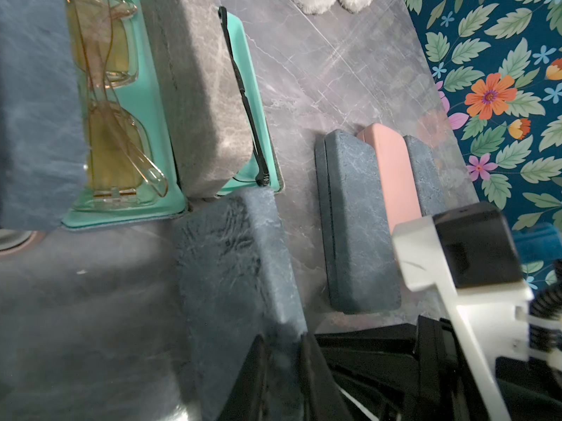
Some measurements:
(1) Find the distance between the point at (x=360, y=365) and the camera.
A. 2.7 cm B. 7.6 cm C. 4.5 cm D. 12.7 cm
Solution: D
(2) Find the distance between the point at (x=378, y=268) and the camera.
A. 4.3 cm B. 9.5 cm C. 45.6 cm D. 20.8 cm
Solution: D
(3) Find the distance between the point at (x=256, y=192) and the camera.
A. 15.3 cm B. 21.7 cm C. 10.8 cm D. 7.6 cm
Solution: C
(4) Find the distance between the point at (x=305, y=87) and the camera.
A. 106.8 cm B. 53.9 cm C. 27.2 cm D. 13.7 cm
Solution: C
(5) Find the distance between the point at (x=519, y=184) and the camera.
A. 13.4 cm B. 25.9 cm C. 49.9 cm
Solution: C
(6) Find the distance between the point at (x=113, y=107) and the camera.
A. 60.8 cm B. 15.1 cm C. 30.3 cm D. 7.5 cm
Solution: B
